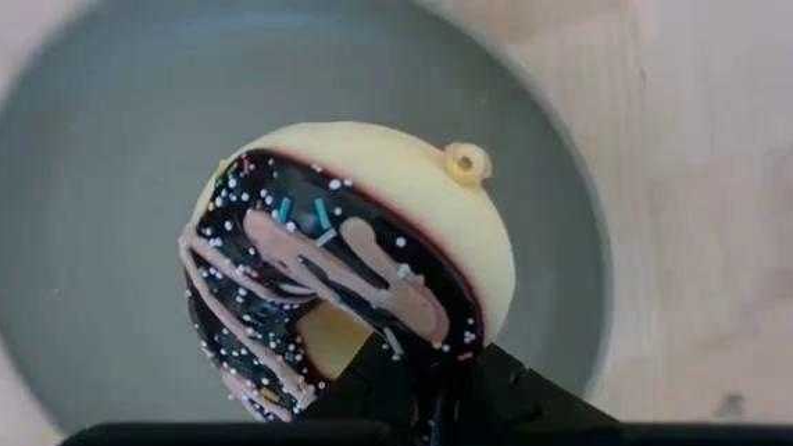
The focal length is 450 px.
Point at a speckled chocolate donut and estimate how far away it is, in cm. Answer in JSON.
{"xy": [329, 256], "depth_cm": 8.1}
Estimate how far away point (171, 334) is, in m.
0.17
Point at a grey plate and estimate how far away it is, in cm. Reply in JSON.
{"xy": [167, 78], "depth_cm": 13.6}
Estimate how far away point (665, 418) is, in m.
0.17
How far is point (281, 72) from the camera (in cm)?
13.3
